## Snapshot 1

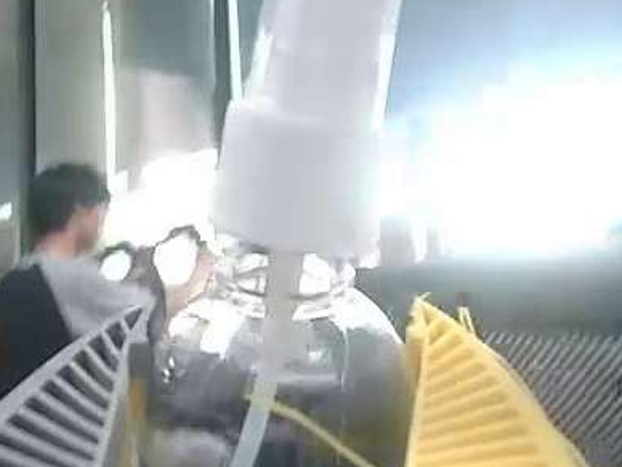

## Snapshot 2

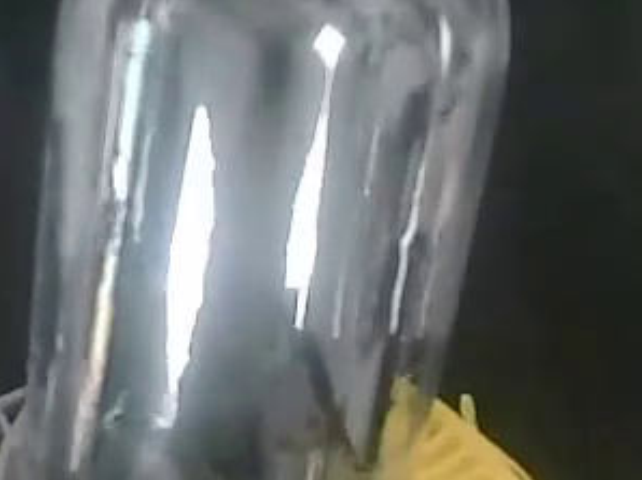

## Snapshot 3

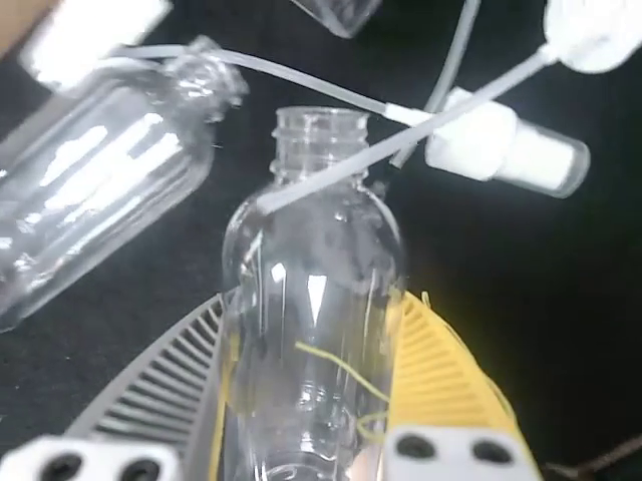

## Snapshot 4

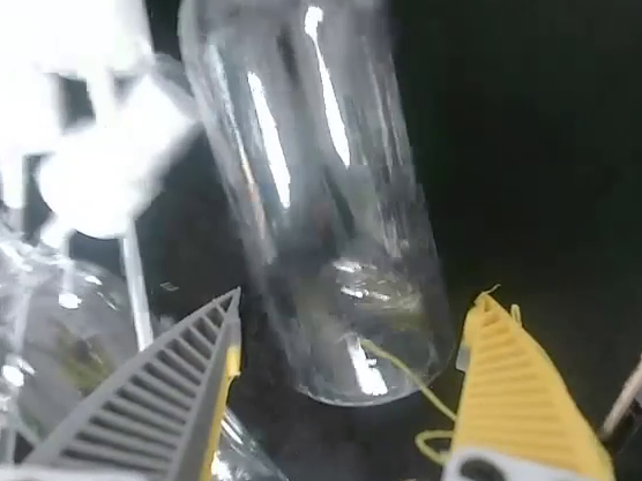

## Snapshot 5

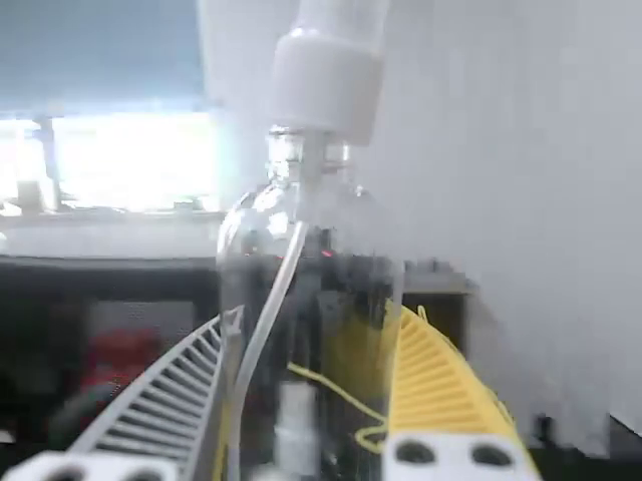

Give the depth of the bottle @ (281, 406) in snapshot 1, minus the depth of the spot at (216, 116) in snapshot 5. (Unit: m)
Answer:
-1.84 metres.
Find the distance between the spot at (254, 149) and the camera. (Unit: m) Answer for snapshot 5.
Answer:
1.92 metres.
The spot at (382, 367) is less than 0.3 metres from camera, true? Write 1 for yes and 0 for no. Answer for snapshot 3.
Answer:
1
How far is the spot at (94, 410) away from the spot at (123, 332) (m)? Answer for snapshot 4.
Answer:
0.08 metres.
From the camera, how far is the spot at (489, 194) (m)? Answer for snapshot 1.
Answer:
2.20 metres.
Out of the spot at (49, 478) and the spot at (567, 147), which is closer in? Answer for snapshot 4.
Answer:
The spot at (49, 478).
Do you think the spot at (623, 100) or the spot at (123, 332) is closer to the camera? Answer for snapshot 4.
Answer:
The spot at (623, 100).
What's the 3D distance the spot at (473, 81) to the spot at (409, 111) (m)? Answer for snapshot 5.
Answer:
0.24 metres.
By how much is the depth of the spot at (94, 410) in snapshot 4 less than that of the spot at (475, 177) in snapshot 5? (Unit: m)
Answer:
1.53 metres.
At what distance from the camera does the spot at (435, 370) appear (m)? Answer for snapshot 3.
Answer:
0.12 metres.
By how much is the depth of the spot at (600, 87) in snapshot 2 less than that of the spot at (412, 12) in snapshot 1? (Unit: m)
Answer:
2.27 metres.
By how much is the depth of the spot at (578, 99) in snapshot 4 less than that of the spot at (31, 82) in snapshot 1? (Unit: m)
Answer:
2.53 metres.
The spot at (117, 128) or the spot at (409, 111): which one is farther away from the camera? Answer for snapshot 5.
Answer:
The spot at (117, 128).
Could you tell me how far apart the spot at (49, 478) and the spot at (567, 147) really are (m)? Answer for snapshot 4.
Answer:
0.14 metres.
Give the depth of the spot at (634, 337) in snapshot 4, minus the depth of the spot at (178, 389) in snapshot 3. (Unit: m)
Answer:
0.04 metres.
